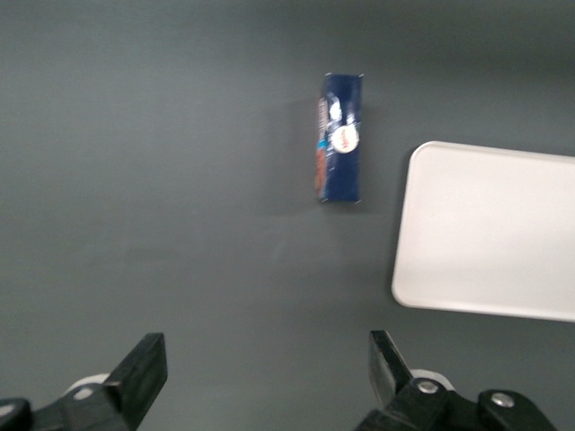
please estimate depth for the cookie box
Use cm. Number only.
Answer:
47
what is distance between the spot at x=372, y=148 and the tray at x=490, y=233
Use cm. Number only.
Answer:
24
